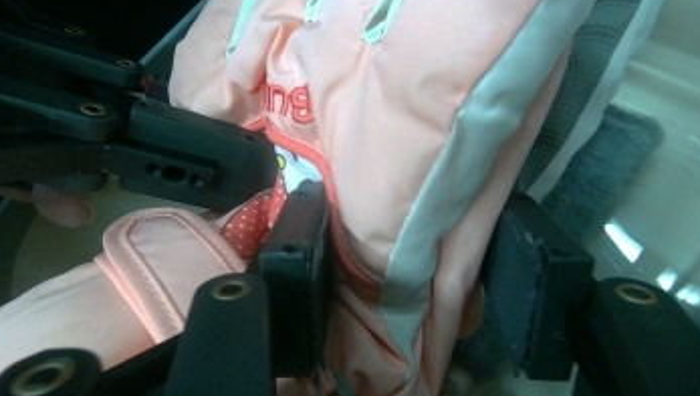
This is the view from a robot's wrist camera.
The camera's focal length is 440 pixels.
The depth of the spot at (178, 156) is 11.1 centimeters.
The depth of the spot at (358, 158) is 9.6 centimeters.
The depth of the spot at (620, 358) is 5.6 centimeters.
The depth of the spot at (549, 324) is 7.3 centimeters.
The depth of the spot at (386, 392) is 10.5 centimeters.
